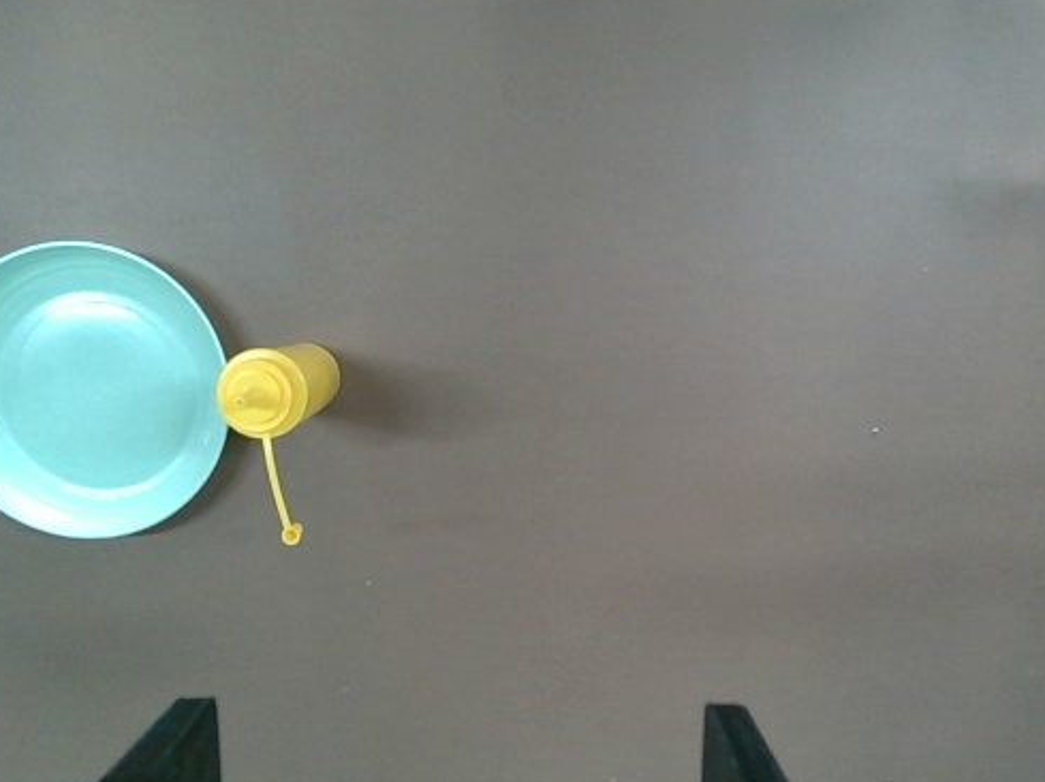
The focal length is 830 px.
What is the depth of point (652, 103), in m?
0.557
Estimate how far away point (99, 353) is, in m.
0.563
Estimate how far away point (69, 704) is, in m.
0.603
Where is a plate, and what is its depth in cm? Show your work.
Pixel: (73, 362)
Endpoints: (72, 242), (80, 536)
Span in the image = √((80 - 72)² + (536 - 242)²) = 294 px
True span ≈ 19.8 cm
Depth = focal length · true span / span in the image = 830 · 19.8 / 294 = 55.9 cm
